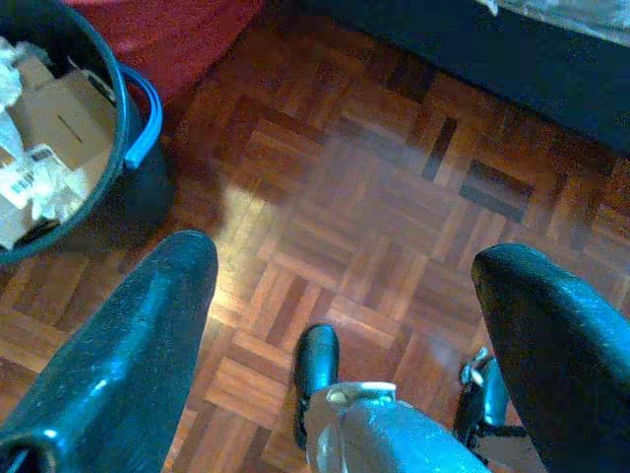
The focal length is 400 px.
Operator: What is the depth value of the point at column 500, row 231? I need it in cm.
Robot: 70.0 cm
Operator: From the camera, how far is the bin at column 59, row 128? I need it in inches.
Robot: 18.2 in
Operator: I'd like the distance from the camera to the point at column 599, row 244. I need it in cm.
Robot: 70.4 cm
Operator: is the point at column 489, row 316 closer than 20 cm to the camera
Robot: yes
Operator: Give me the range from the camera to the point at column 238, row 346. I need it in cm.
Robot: 64.9 cm
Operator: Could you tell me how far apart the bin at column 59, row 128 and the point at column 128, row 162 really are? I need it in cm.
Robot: 14.2 cm
